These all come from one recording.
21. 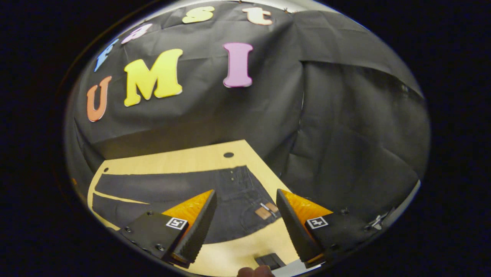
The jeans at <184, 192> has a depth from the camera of 36.5 cm.
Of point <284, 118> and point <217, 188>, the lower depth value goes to point <217, 188>.
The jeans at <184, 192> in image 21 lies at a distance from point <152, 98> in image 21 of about 51.5 cm.
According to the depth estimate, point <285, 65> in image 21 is 64.9 cm from the camera.
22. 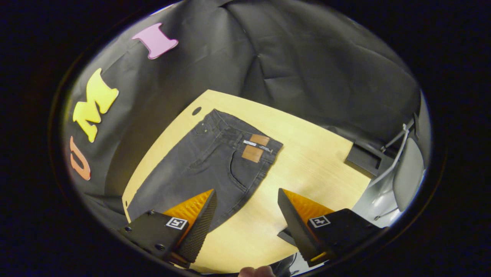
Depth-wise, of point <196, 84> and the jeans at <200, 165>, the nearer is the jeans at <200, 165>.
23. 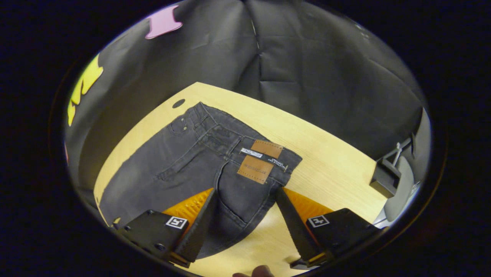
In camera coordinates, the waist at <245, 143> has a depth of 18.3 cm.
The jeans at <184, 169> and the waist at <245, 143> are 11.2 cm apart.
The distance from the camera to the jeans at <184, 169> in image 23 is 18.0 cm.
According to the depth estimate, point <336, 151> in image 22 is 18.6 cm from the camera.
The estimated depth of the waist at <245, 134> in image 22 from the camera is 27.9 cm.
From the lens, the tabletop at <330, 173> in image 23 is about 13.9 cm away.
